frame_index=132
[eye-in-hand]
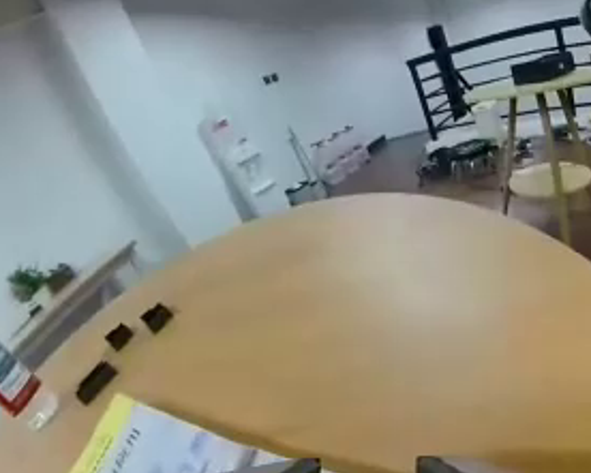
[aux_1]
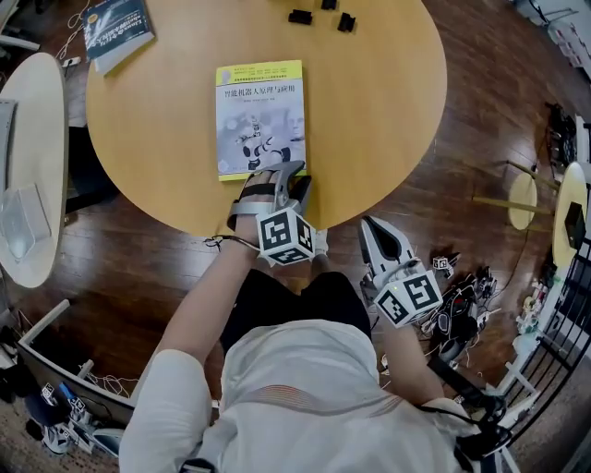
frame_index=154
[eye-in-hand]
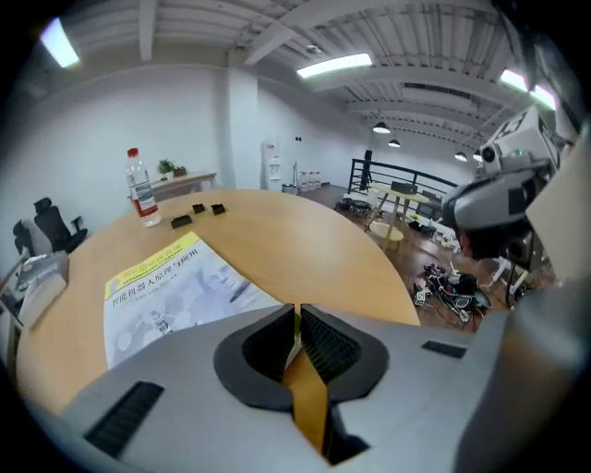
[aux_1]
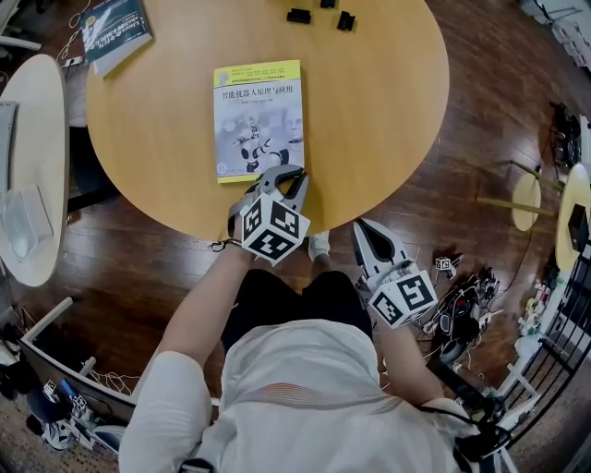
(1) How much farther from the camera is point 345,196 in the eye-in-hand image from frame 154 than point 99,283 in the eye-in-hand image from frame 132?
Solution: 140 centimetres.
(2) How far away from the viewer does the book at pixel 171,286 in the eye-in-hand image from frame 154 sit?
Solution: 13 centimetres.
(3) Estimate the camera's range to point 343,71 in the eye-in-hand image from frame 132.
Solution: 424 centimetres.
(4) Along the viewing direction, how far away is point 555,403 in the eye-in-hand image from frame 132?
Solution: 9 centimetres.
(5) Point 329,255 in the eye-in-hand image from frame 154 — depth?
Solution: 23 centimetres.
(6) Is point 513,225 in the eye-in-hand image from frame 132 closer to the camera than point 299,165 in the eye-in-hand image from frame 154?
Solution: Yes.
